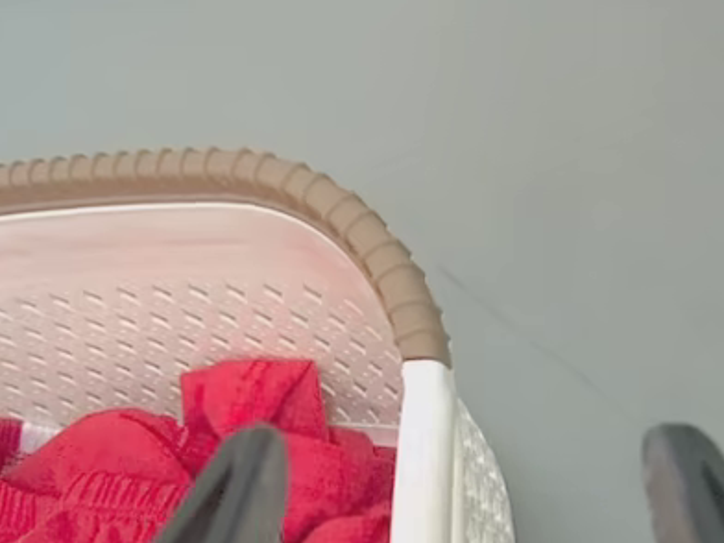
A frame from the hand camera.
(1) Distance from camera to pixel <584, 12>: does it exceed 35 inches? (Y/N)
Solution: N.
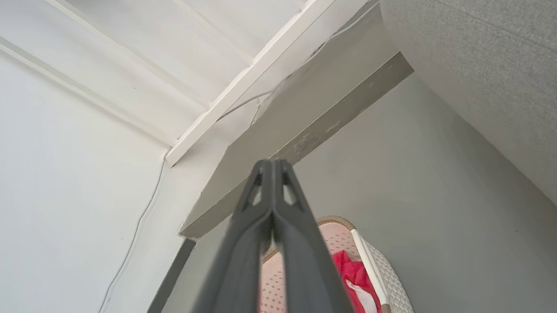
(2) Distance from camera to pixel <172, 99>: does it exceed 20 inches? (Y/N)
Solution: Y.
